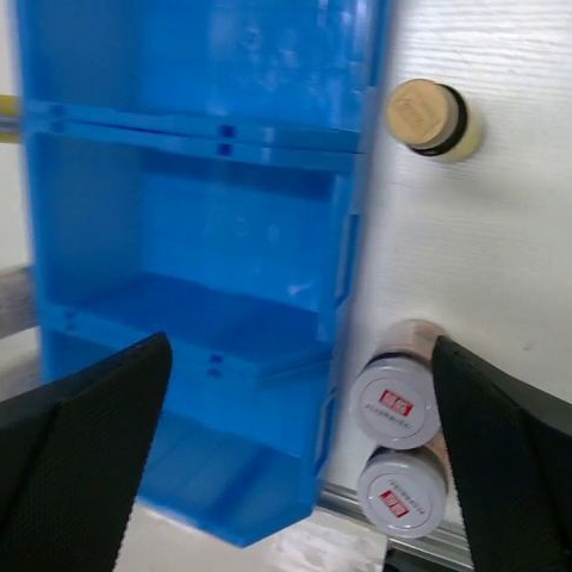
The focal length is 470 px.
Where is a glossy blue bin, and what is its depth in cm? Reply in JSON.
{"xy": [198, 130], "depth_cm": 28.4}
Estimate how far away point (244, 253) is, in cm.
41.9
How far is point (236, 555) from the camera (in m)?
0.525
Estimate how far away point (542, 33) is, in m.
0.300
